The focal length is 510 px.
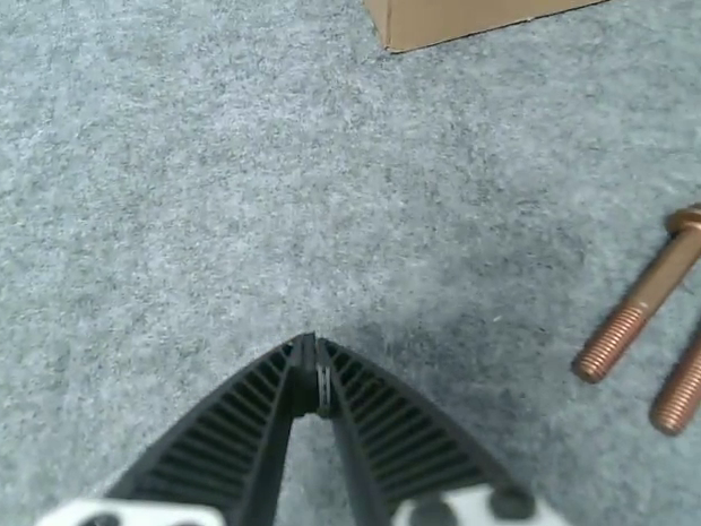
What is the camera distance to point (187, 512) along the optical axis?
0.235 feet

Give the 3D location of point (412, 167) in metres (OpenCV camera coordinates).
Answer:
(0.024, -0.037, 0.201)

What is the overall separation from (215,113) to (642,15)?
196 mm

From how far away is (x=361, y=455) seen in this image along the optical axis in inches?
3.47

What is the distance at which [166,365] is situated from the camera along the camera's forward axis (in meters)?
0.17

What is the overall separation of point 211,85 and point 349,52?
0.204 feet

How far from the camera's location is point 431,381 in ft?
0.55

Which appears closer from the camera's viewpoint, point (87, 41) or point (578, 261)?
point (578, 261)

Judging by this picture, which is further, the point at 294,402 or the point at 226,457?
the point at 294,402

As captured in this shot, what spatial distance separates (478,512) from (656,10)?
25.1 centimetres

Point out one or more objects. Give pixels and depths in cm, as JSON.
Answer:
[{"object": "bolt", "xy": [683, 389], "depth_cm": 15.5}, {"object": "cardboard box", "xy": [485, 14], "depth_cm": 22.3}]

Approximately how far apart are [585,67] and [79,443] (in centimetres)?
24.0

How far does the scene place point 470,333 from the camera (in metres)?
0.17

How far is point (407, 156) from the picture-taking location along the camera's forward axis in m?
0.20

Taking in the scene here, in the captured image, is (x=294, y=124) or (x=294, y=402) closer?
(x=294, y=402)

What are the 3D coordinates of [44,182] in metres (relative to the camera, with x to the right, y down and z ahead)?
(-0.121, -0.032, 0.201)

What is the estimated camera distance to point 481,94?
0.706 ft

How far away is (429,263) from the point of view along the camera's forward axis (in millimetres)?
183
